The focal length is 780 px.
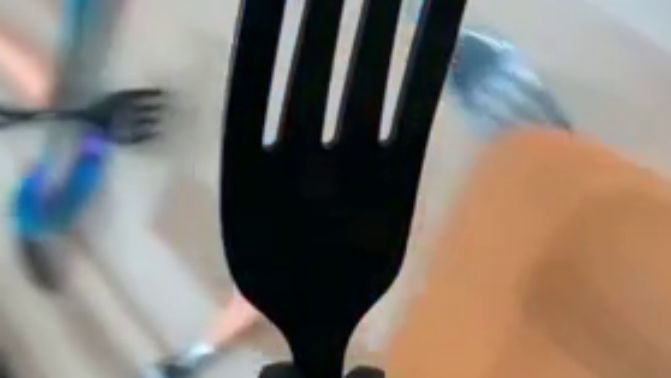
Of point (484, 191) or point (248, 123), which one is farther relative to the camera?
point (484, 191)

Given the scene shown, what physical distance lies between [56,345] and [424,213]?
24.2cm

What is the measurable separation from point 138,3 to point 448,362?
0.768 ft

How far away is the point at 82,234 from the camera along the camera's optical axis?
1.337 ft

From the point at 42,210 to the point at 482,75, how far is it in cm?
26.3

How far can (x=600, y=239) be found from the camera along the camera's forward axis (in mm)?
250

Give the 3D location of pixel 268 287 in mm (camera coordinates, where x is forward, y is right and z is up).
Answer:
(101, -9, -13)

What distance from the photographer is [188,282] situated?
35.8cm

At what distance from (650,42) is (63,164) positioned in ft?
0.973

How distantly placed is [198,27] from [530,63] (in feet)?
0.526

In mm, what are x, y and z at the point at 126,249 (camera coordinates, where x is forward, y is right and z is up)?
(386, -107, -31)

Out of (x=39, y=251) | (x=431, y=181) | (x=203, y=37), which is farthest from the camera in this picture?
(x=39, y=251)

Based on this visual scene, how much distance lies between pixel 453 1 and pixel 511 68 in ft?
0.554

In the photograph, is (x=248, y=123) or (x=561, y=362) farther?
(x=561, y=362)

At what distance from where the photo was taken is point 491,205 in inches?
10.71

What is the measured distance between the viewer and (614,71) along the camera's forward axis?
0.830 feet

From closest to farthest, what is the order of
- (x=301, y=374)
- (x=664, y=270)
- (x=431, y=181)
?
(x=301, y=374), (x=664, y=270), (x=431, y=181)

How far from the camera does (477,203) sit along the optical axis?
0.276 metres

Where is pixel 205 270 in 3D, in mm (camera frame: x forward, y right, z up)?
(352, -60, -38)

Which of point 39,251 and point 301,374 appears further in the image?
point 39,251

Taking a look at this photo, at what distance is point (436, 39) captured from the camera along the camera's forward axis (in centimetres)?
10.8

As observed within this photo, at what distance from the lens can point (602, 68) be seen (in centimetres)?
25.5

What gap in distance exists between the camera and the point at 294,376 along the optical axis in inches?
3.82
